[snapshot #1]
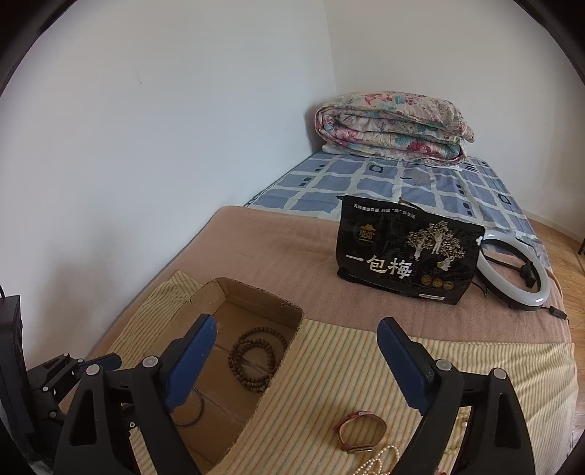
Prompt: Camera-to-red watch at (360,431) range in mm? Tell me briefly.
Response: About 203 mm from the camera.

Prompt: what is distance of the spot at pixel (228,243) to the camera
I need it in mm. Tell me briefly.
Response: About 524 mm from the camera.

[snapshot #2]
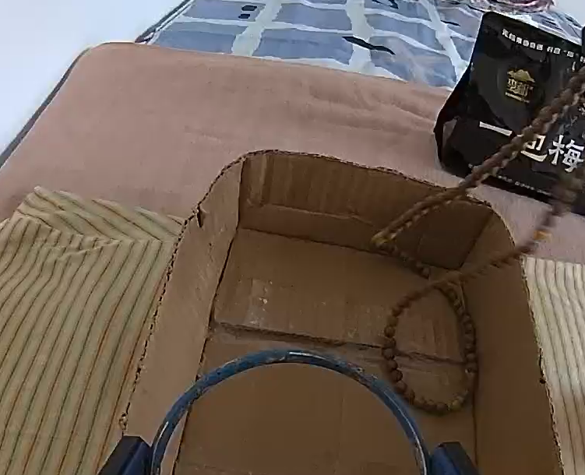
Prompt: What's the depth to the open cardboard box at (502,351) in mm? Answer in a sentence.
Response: The depth is 236 mm.

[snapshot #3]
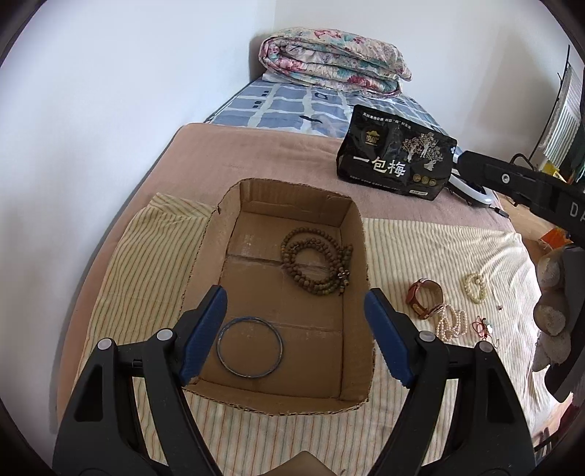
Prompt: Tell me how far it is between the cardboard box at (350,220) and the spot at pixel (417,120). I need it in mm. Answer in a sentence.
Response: They're about 943 mm apart.

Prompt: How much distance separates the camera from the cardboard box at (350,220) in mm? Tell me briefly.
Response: About 301 mm from the camera.

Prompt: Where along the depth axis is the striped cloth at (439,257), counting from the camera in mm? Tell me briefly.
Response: 331 mm or so.

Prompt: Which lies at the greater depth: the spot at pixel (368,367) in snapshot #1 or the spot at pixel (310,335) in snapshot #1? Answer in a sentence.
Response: I think the spot at pixel (310,335) in snapshot #1.

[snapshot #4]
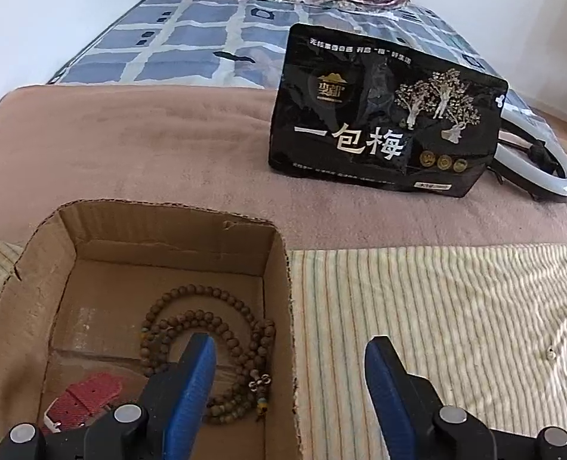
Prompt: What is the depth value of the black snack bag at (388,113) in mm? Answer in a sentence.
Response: The camera is 337 mm from the black snack bag at (388,113).

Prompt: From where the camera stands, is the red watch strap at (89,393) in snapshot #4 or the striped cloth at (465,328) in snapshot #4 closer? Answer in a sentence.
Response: The red watch strap is closest.

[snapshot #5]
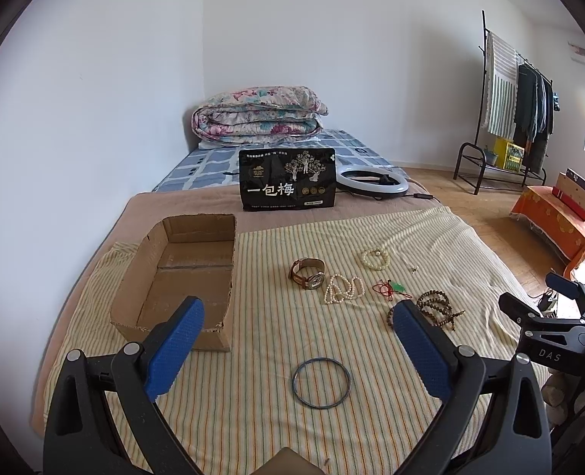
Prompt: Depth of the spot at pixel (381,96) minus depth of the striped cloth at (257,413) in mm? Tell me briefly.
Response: Around 1313 mm, I think.

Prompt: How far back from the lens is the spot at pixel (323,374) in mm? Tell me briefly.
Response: Maybe 257 mm.

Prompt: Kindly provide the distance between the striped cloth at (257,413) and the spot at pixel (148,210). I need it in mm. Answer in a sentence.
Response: It's about 598 mm.

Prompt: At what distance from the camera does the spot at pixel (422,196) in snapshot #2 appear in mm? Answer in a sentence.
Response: I'd say 289 mm.

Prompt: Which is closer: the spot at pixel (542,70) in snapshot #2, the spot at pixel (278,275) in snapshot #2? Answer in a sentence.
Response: The spot at pixel (278,275) in snapshot #2 is closer.

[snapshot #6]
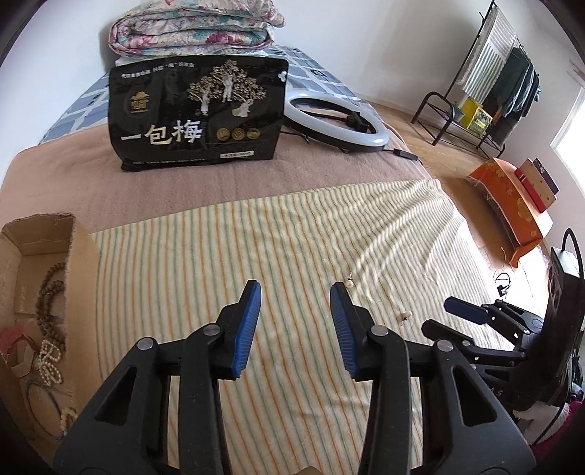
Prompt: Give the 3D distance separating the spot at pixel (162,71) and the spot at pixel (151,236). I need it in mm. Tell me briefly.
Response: Just about 199 mm.

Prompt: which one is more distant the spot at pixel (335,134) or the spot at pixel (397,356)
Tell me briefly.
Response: the spot at pixel (335,134)

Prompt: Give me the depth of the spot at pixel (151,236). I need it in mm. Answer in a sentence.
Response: The depth is 209 mm.

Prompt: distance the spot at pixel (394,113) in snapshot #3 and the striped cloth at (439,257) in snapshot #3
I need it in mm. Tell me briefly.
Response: About 803 mm apart.

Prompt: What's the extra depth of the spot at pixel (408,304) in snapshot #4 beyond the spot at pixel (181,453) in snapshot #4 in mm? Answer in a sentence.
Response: The spot at pixel (408,304) in snapshot #4 is 219 mm farther back.

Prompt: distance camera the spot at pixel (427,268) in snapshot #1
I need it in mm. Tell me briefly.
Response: Roughly 309 mm from the viewpoint.

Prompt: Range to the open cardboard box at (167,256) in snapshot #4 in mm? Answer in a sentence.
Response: The open cardboard box at (167,256) in snapshot #4 sits about 266 mm away.

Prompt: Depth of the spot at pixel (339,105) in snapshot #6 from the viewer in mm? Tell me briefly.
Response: Maybe 498 mm.

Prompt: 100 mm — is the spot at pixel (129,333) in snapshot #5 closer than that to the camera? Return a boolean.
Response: False

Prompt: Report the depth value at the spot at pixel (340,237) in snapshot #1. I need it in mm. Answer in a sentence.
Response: It's 361 mm away.

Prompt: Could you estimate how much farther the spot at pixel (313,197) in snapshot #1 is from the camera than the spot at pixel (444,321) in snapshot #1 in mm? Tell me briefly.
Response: 373 mm.

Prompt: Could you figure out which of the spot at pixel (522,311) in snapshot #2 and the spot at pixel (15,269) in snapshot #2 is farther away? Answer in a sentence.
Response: The spot at pixel (15,269) in snapshot #2 lies farther out.

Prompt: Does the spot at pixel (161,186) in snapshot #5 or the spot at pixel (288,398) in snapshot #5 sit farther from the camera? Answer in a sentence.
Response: The spot at pixel (161,186) in snapshot #5 lies farther out.

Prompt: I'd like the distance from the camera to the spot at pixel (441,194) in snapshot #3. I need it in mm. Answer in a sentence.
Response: I'd say 463 mm.

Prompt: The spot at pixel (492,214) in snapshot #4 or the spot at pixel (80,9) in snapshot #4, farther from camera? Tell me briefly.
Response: Farther: the spot at pixel (80,9) in snapshot #4

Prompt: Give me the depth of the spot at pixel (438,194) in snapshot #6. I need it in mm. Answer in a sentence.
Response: The depth is 387 mm.

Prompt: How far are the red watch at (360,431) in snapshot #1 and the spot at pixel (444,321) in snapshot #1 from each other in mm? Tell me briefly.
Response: Roughly 220 mm in a straight line.

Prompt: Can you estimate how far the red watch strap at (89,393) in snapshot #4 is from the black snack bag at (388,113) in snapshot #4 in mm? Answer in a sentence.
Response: That's roughly 336 mm.

